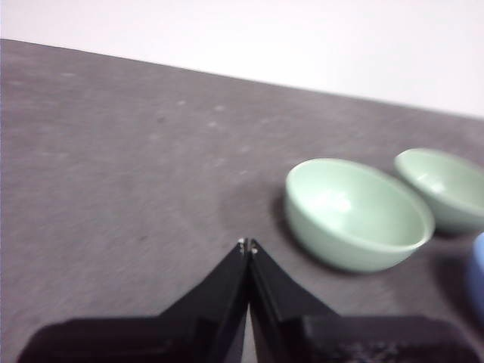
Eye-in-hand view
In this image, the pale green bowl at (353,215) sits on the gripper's right.
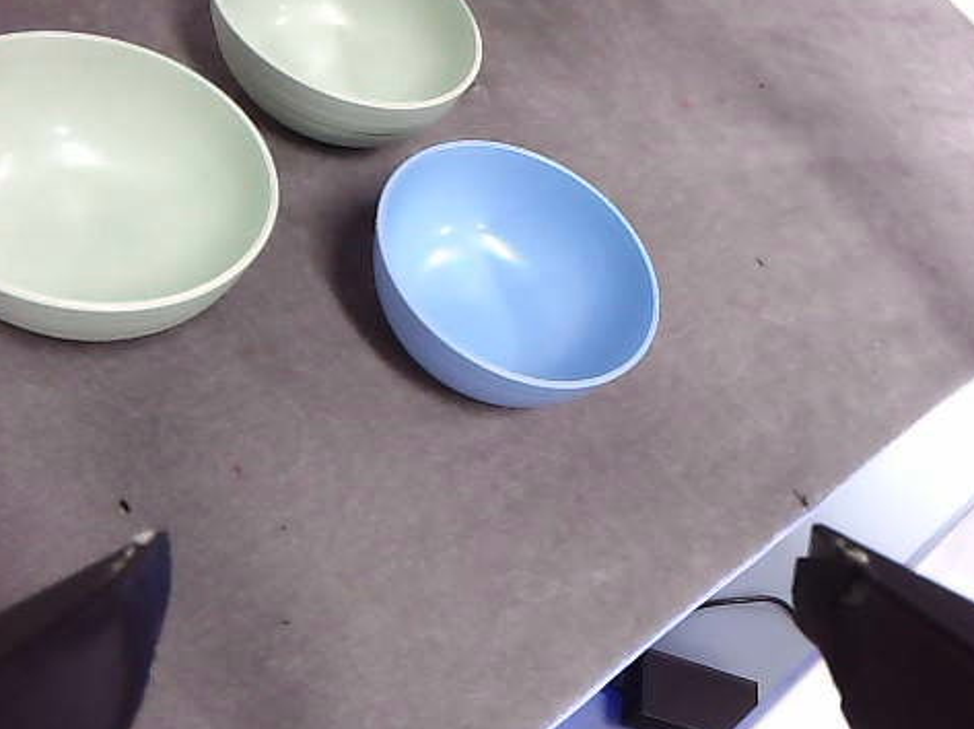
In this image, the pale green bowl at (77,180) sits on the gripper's left.
